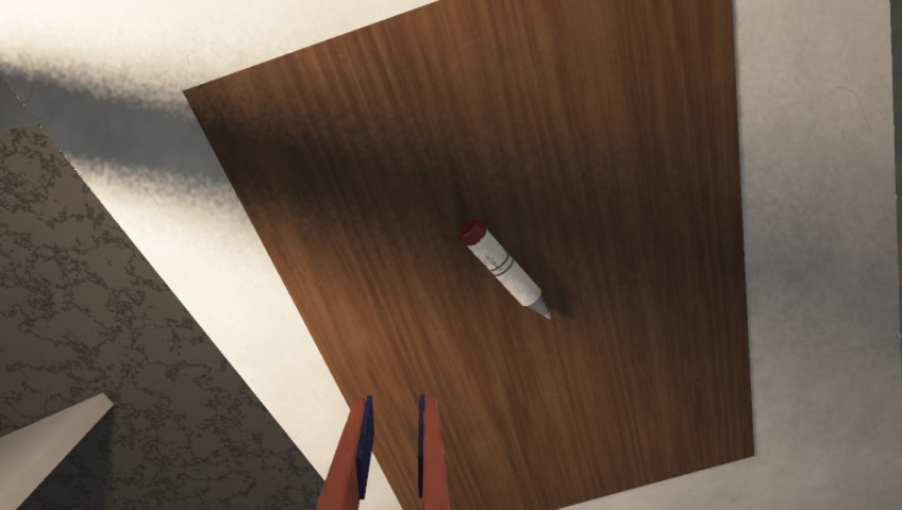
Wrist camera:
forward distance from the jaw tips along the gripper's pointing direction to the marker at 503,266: 17.5 centimetres
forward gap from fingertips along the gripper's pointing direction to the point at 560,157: 19.3 centimetres
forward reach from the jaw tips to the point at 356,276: 19.1 centimetres
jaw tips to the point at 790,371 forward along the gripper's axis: 19.7 centimetres
